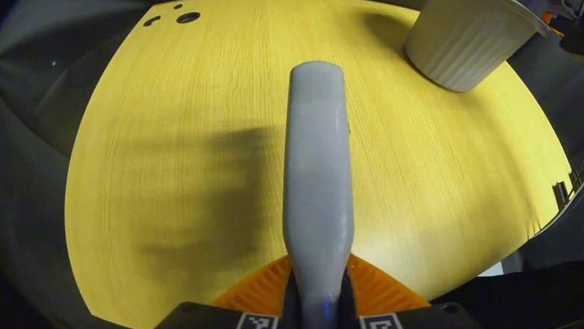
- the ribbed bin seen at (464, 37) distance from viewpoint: 0.230 metres
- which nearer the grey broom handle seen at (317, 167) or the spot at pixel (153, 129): the grey broom handle seen at (317, 167)
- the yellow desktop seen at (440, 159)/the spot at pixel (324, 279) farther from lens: the yellow desktop seen at (440, 159)
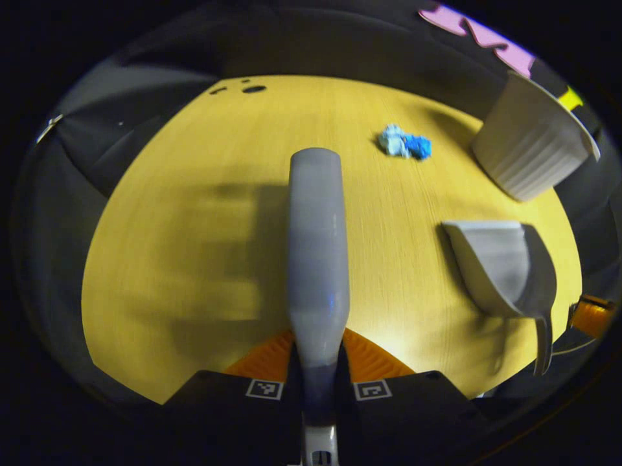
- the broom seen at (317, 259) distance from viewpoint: 0.105 metres
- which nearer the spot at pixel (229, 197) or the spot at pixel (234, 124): the spot at pixel (229, 197)
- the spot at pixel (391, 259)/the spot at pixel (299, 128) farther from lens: the spot at pixel (299, 128)
